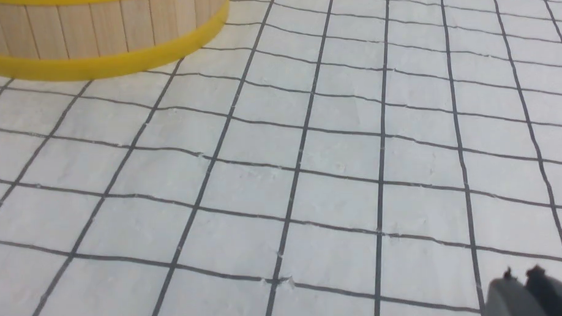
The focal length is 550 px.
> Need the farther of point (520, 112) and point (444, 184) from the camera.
point (520, 112)
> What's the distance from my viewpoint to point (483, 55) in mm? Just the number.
422
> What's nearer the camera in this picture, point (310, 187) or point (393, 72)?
point (310, 187)
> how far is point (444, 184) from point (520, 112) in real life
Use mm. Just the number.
99
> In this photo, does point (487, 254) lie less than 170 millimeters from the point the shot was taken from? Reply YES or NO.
NO
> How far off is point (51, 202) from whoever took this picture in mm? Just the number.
290
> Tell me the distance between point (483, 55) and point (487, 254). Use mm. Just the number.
200
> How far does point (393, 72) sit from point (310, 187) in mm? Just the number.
136
